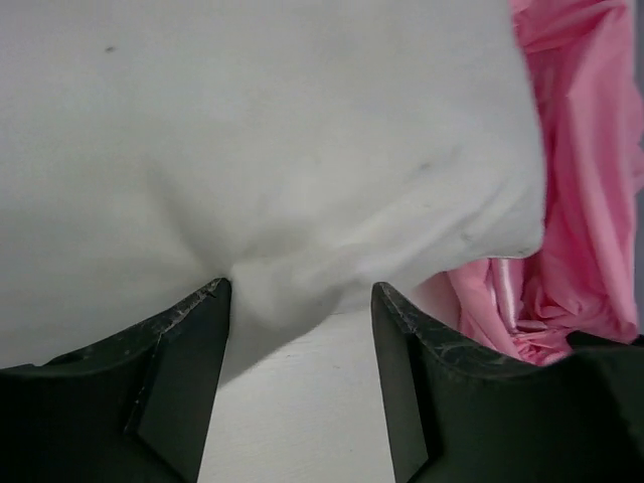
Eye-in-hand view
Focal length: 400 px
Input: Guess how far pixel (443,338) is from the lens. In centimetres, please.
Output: 9.0
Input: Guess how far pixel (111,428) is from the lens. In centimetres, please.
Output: 6.6
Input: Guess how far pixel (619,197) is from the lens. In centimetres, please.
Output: 34.6
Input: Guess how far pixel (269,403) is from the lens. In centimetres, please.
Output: 34.1
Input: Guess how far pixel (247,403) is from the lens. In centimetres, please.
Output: 33.2
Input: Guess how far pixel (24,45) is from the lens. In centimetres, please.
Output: 24.9
